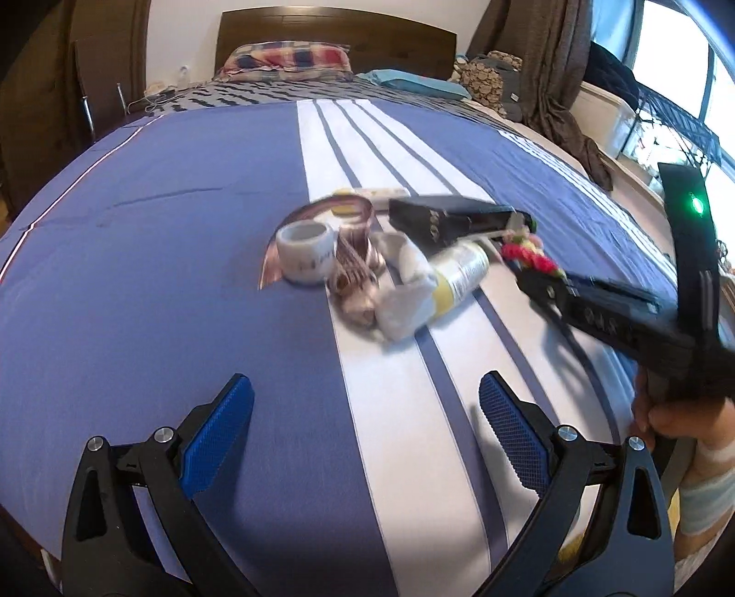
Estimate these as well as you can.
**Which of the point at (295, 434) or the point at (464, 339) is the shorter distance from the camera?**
the point at (295, 434)

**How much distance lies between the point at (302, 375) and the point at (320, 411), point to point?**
approx. 0.020 meters

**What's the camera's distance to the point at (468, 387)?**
approx. 0.132 meters

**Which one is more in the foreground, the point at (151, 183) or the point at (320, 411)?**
the point at (320, 411)

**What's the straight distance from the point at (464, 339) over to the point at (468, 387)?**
approx. 0.031 meters

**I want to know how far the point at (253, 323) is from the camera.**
approx. 0.141 meters

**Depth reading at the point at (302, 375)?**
approx. 0.126 meters

